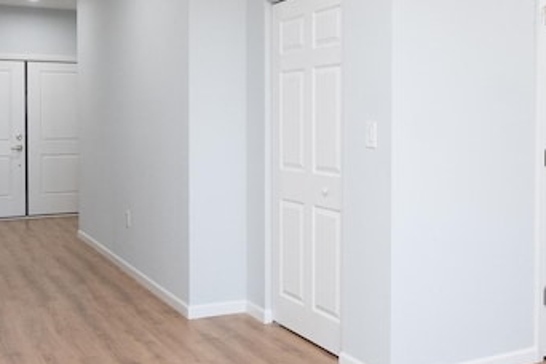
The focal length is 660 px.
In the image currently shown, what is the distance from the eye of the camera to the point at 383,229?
124 inches

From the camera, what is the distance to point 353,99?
132 inches

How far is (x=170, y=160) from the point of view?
15.5ft

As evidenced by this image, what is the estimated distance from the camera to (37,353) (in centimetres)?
379

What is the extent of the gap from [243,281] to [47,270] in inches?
86.6

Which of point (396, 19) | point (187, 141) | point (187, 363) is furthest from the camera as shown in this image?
point (187, 141)

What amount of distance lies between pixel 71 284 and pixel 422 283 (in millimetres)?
3179

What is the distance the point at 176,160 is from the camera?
459 cm

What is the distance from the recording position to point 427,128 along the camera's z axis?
3.15m

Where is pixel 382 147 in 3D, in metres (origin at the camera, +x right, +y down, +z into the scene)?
(0.52, -0.17, 3.14)

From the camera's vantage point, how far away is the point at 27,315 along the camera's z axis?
14.8 ft

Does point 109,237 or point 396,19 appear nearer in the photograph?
point 396,19

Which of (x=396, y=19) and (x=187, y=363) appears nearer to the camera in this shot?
(x=396, y=19)

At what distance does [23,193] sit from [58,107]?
1.25 m

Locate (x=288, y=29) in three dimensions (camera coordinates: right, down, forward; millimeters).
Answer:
(94, -938, 3993)

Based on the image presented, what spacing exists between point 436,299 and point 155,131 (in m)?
2.61

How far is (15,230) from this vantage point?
7.92 metres

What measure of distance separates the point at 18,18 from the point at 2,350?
6005 millimetres

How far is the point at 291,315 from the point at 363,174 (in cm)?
121

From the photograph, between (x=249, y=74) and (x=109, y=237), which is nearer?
(x=249, y=74)

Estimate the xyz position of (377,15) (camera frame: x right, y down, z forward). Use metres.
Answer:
(0.50, -0.80, 3.12)

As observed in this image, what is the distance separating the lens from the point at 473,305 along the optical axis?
334cm

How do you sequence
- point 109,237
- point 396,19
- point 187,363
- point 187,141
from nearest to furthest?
point 396,19
point 187,363
point 187,141
point 109,237
